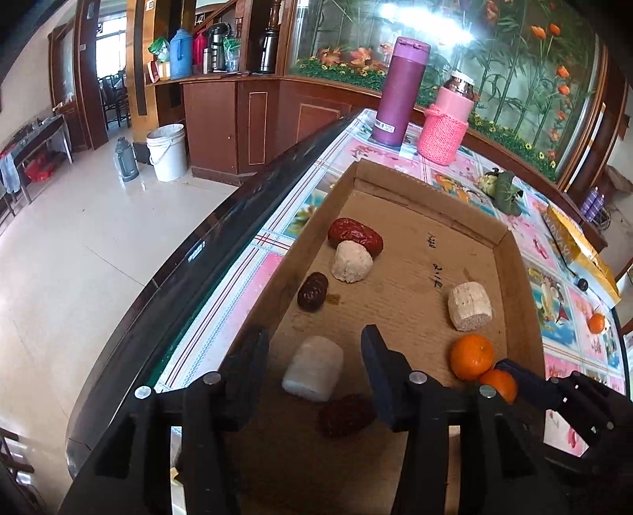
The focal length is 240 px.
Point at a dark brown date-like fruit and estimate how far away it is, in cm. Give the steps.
Position in the image: (311, 297)
Edges: (304, 310), (322, 273)
Span in the image = sqrt((322 - 304)^2 + (310 - 273)^2) = 41 px
Actual span: about 2.7 cm
Distance = focal length * actual span / span in the image = 240 * 2.7 / 41 = 15.8 cm
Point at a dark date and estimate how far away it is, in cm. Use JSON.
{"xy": [346, 415], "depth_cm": 10.8}
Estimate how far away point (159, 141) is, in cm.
121.9
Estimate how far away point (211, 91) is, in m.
1.016
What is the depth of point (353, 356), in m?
0.143
